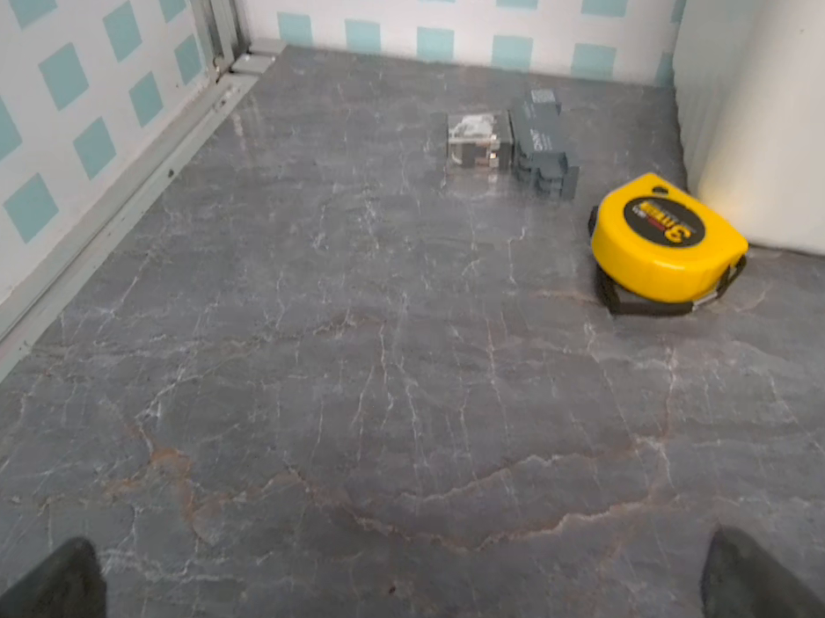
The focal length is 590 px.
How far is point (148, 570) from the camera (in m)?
0.194
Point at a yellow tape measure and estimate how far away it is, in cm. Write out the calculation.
Position in the image: (668, 246)
Edge pixels: (609, 310), (700, 201)
Span in pixels = √((700 − 609)² + (310 − 201)²) = 142 px
Actual span ≈ 6.3 cm
Depth = focal length × actual span / span in pixels = 590 × 6.3 / 142 = 26.2 cm
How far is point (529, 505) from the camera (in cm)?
20.4
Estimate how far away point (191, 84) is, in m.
0.487
